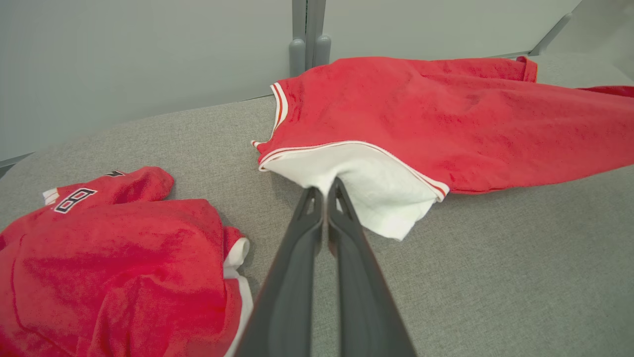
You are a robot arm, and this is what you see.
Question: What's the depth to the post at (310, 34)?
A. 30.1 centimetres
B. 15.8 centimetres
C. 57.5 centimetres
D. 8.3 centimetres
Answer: C

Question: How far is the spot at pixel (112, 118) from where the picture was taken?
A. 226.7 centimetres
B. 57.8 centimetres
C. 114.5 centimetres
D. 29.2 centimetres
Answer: B

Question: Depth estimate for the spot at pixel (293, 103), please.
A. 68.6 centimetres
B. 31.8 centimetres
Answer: B

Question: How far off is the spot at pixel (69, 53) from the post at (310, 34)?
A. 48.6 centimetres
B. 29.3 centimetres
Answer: A

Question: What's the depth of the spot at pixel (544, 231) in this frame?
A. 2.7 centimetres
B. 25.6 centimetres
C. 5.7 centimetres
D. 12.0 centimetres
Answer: B

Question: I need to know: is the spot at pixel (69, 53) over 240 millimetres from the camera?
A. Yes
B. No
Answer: A

